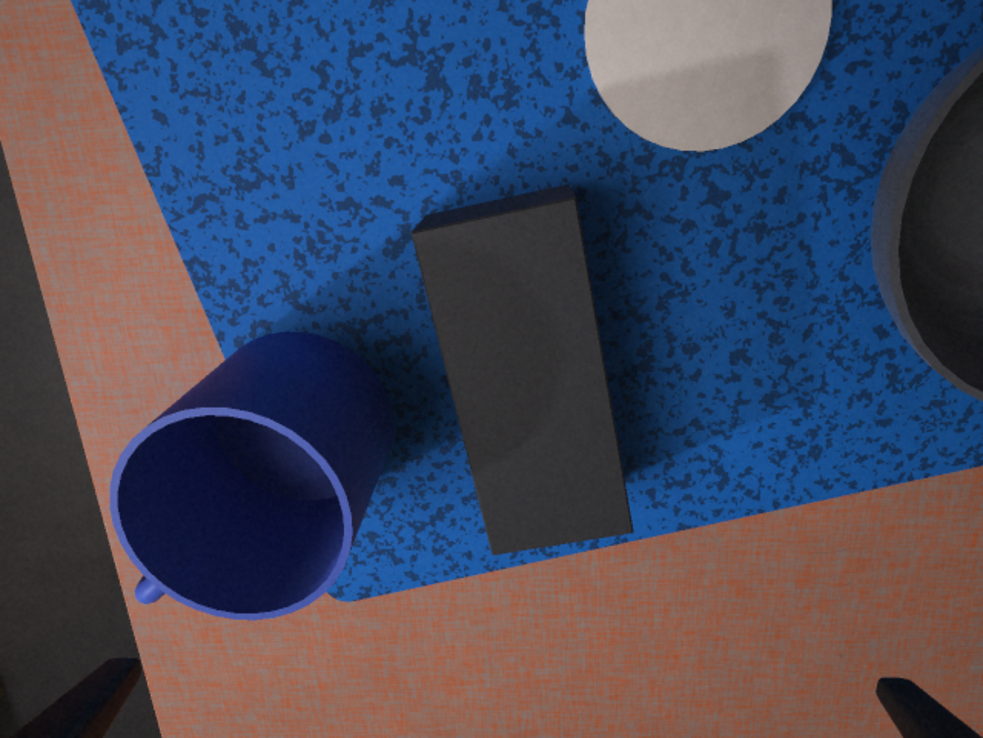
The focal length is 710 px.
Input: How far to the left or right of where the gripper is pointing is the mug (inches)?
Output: 4.7 in left
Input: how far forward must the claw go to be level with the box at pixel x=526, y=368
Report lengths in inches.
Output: ~6.9 in
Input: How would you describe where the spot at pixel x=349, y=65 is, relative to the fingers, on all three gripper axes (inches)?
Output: 2.4 in left / 4.2 in up / 8.6 in forward
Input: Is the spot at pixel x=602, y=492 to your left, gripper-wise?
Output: nope
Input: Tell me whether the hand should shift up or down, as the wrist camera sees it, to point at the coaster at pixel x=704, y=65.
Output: up
